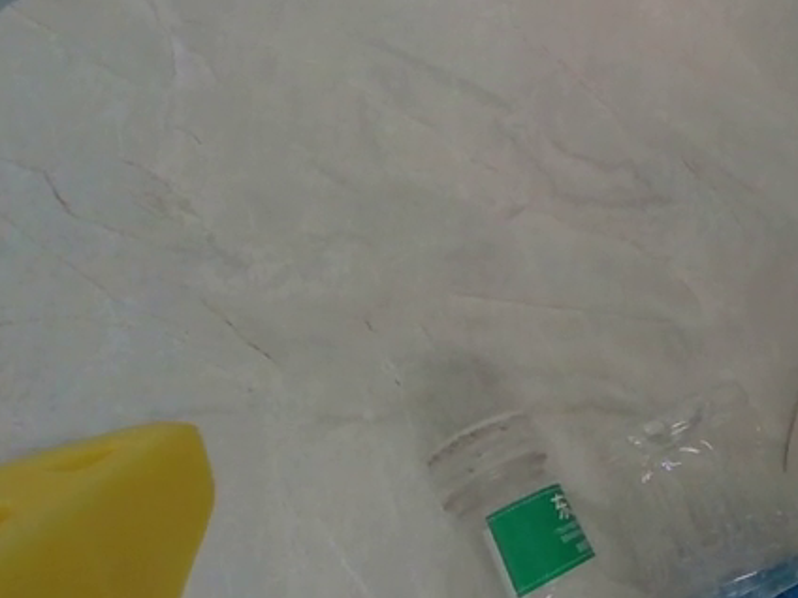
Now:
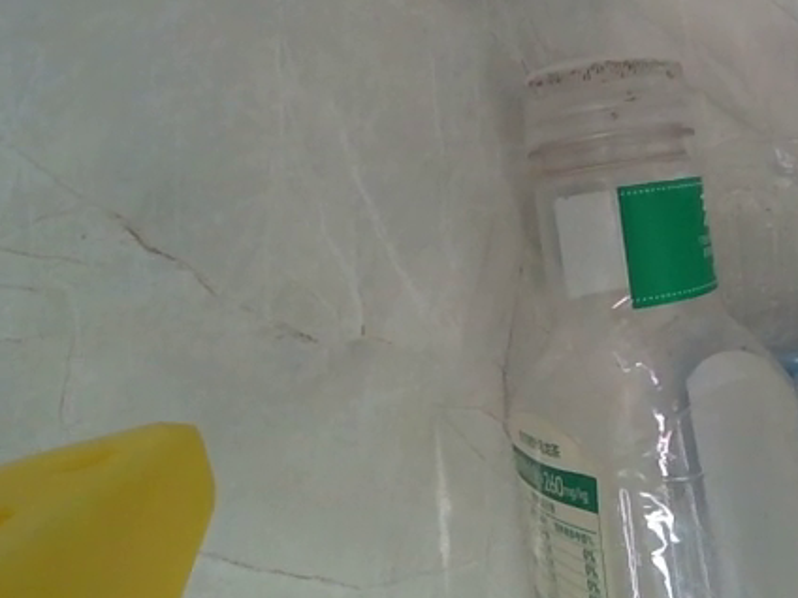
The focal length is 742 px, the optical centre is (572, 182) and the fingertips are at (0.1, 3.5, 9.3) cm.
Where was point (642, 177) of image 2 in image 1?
[504, 502]
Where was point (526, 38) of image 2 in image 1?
[441, 424]
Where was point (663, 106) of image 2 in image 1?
[508, 449]
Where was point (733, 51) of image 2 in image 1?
[605, 366]
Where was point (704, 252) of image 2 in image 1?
[564, 539]
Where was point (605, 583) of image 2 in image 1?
out of view
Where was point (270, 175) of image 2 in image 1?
[288, 583]
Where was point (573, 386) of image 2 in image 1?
out of view
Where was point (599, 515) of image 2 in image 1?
out of view
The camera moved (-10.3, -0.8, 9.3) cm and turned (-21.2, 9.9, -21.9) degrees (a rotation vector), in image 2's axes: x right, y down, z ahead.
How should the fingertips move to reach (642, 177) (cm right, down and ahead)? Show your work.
Match in image 1: (504, 502)
Lens distortion: small
Corrected for the turn = (504, 502) rotated by (21.2, -9.9, 21.9) degrees = (322, 152)
Parallax in x = 322 - 642 = -320 px
Pixels from centre = 322 - 572 = -250 px
Depth = (focal length · move right - pixels from centre · move ahead) / parallax = (742 · (-10.3) - (-250) · 9.3) / (-320) = (-7642.6 - (-2325)) / (-320) = -5317.6 / (-320) = 16.6 cm
Right of the camera = (x - centre x) · depth / focal length = (642 - 572) · 16.6 / 742 = 1.6 cm
Down from the camera = (y - centre y) · depth / focal length = (177 - 182) · 16.6 / 742 = -0.1 cm
Offset = (right, down, depth) - fingertips = (1.6, -0.1, 16.6) - (0.1, 3.5, 9.3) = (1.5, -3.6, 7.3) cm
Between the fingers? no
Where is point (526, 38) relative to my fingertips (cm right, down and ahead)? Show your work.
Match in image 1: (441, 424)
Lens distortion: small
Corrected for the turn = (441, 424) rotated by (21.2, -9.9, 21.9) degrees = (281, 61)
Parallax in x = 281 - 526 = -245 px
Pixels from centre = 281 - 572 = -291 px
Depth = (focal length · move right - pixels from centre · move ahead) / parallax = (742 · (-10.3) - (-291) · 9.3) / (-245) = (-7642.6 - (-2706.3)) / (-245) = -4936.3 / (-245) = 20.1 cm
Right of the camera = (x - centre x) · depth / focal length = (526 - 572) · 20.1 / 742 = -1.2 cm
Down from the camera = (y - centre y) · depth / focal length = (38 - 182) · 20.1 / 742 = -3.9 cm
Offset = (right, down, depth) - fingertips = (-1.2, -3.9, 20.1) - (0.1, 3.5, 9.3) = (-1.3, -7.4, 10.8) cm
Between the fingers? no
